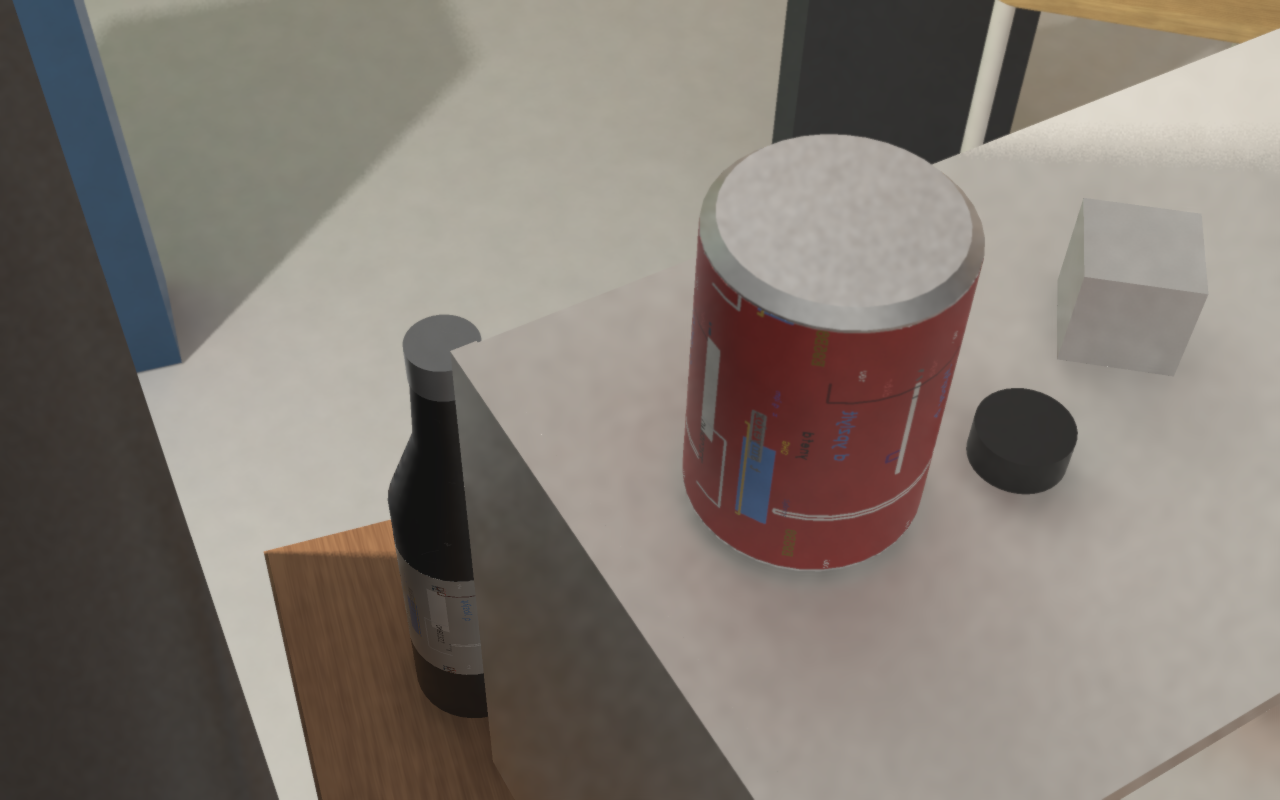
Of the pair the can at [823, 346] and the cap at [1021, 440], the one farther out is the cap.
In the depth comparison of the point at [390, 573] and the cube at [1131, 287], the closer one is the cube at [1131, 287].
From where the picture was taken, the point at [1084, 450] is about 48.8 centimetres away.
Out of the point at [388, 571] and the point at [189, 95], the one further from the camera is the point at [189, 95].
